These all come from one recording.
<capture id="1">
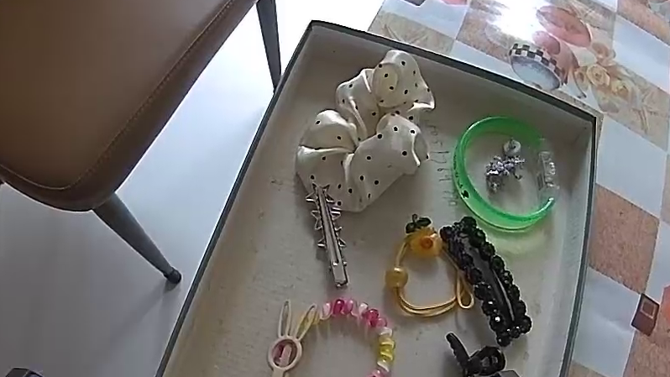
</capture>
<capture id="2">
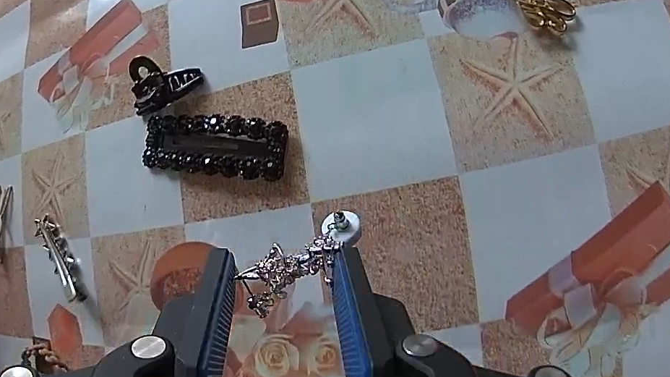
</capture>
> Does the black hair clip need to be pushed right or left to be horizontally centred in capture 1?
left
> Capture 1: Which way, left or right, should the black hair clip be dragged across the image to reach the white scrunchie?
left
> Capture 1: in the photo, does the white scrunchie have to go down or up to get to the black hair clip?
down
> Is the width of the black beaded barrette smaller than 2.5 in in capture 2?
yes
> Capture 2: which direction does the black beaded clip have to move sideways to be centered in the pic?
right
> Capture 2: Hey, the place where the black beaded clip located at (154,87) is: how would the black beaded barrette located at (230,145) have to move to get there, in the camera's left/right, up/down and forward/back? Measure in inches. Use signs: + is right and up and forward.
(-1.6, 1.2, 0.2)
